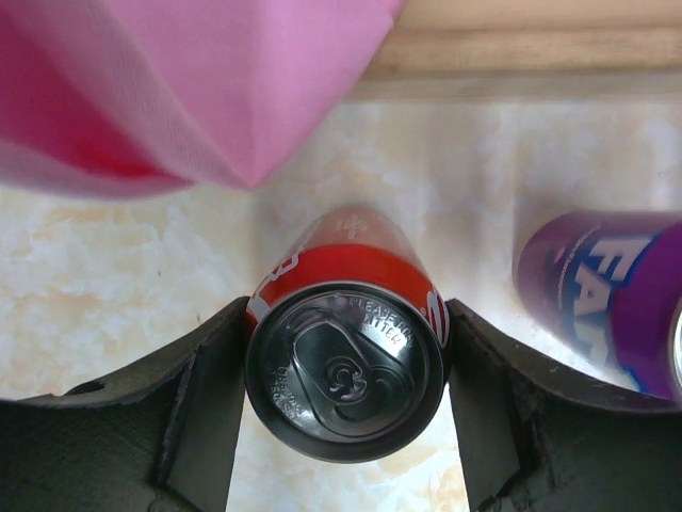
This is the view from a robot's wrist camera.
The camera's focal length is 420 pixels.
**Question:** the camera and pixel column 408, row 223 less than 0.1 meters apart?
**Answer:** no

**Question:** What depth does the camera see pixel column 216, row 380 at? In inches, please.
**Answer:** The depth of pixel column 216, row 380 is 4.0 inches.

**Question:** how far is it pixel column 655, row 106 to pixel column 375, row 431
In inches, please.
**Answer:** Pixel column 655, row 106 and pixel column 375, row 431 sit about 8.2 inches from each other.

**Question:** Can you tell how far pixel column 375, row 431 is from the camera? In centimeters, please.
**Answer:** Pixel column 375, row 431 lies at roughly 11.6 centimeters from the camera.

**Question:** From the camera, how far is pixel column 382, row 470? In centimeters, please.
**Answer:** Relative to the camera, pixel column 382, row 470 sits at a depth of 23.8 centimeters.

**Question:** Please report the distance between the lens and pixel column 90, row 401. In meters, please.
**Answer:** Looking through the camera, pixel column 90, row 401 is about 0.061 meters away.

